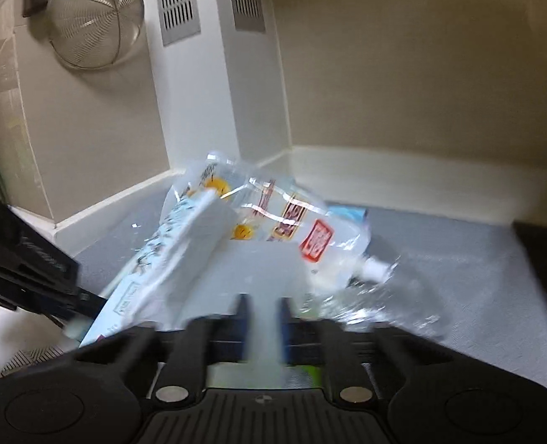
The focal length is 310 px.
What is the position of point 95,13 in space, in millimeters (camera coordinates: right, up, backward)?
(-225, 272, -285)

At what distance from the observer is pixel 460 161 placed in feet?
1.26

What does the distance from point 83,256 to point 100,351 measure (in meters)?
0.33

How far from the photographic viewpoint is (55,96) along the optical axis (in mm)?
306

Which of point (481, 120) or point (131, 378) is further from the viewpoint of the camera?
point (481, 120)

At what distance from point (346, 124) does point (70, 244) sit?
17.27 inches

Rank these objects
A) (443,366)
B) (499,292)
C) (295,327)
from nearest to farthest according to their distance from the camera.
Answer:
(443,366) → (295,327) → (499,292)

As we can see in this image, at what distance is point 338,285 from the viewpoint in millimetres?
215

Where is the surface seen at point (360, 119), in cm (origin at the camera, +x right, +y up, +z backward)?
(13.4, 15.9, -45.0)

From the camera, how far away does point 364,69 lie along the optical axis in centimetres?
41.4

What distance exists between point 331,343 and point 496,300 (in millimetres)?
196

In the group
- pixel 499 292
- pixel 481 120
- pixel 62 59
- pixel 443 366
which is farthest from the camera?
pixel 481 120

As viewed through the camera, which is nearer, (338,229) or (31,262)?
(31,262)

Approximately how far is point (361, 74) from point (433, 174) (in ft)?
0.60

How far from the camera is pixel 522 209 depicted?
33.8 cm

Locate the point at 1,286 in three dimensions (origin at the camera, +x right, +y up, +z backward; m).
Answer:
(-0.175, -0.040, -0.141)

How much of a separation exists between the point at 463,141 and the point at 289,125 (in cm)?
28.6

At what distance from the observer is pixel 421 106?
393 mm

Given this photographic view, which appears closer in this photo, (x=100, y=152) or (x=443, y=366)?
(x=443, y=366)

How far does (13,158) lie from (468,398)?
55.5 centimetres

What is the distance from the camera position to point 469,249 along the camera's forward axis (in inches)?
10.17

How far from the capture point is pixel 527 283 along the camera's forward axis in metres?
0.18

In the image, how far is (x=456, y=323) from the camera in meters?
0.19
